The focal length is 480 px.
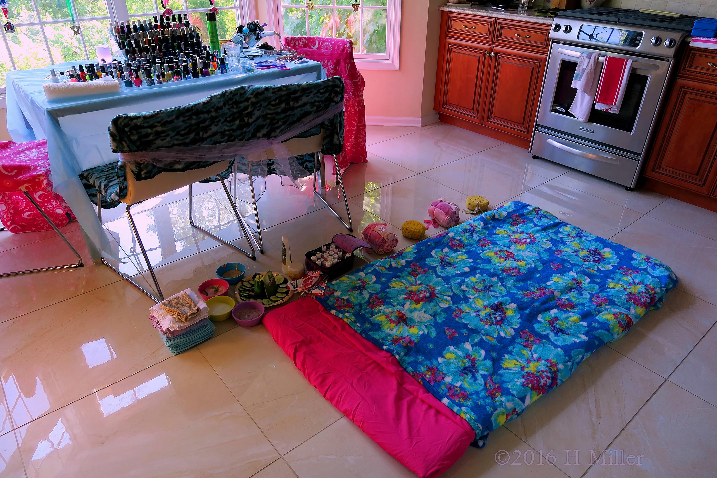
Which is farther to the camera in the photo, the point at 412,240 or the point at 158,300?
the point at 412,240

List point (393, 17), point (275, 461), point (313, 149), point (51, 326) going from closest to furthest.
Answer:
point (275, 461) < point (51, 326) < point (313, 149) < point (393, 17)

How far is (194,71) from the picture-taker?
252 centimetres

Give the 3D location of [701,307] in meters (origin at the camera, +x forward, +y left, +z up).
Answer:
(2.16, -1.55, -0.31)

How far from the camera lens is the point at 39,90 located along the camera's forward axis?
7.31 ft

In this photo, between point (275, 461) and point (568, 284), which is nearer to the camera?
point (275, 461)

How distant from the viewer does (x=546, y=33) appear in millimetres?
3295

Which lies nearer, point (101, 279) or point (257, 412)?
point (257, 412)

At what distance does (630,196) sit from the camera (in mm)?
3094

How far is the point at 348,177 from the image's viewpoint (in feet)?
10.8

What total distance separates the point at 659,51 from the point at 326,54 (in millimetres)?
1977

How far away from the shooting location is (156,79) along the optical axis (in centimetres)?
247

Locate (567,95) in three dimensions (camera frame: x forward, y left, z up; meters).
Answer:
(3.27, -1.43, 0.98)

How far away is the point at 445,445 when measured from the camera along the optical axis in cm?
148

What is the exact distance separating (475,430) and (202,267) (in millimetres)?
1511

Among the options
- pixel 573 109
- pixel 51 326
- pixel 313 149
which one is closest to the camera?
pixel 51 326

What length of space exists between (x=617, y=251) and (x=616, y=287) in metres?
0.33

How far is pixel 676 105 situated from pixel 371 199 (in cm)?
188

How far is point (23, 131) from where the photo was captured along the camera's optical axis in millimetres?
2529

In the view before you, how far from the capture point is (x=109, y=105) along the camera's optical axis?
7.13 ft

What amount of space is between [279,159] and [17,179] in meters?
1.11

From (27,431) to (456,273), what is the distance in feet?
5.85

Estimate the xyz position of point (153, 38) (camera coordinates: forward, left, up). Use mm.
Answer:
(2758, 1182, 1152)
